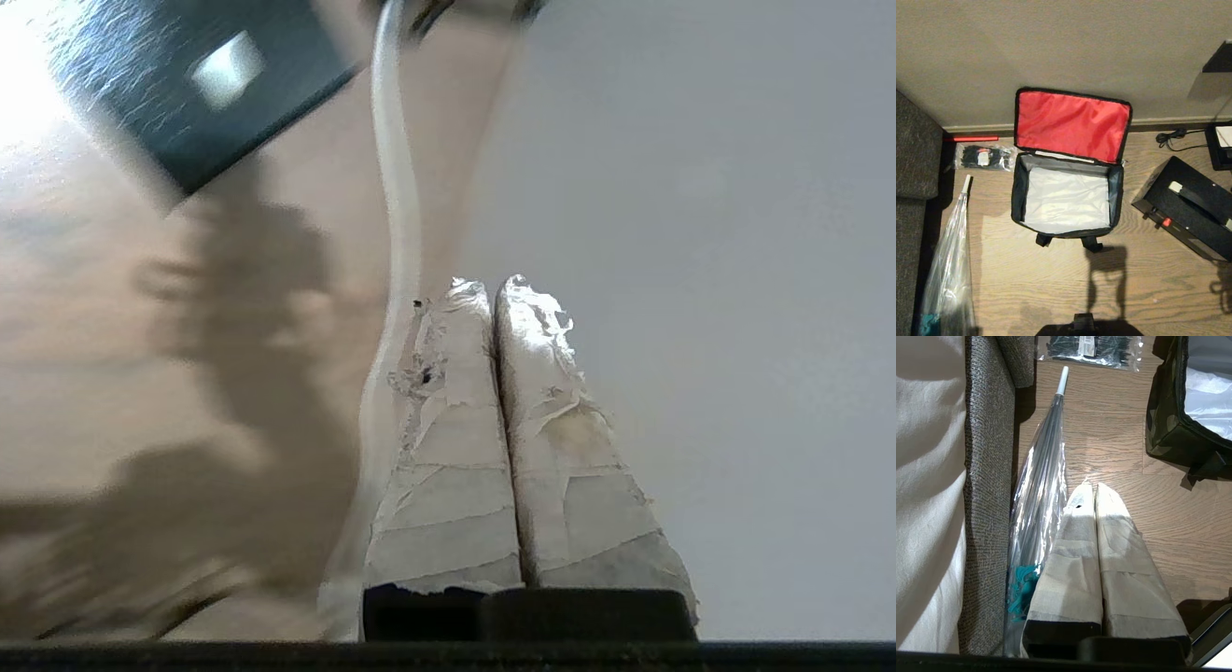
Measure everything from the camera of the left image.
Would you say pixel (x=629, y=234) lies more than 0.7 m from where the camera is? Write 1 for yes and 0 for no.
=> 0
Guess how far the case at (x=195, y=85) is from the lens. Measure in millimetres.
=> Looking through the camera, the case at (x=195, y=85) is about 389 mm away.
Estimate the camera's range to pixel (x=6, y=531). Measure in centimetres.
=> Along the camera's viewing axis, pixel (x=6, y=531) is 55.3 cm out.
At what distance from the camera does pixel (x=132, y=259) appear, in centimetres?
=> The z-distance from the camera to pixel (x=132, y=259) is 53.5 cm.
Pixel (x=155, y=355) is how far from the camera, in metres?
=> The distance from the camera to pixel (x=155, y=355) is 0.571 m.
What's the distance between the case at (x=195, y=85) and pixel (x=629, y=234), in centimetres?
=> The Euclidean distance from the case at (x=195, y=85) to pixel (x=629, y=234) measures 33.9 cm.
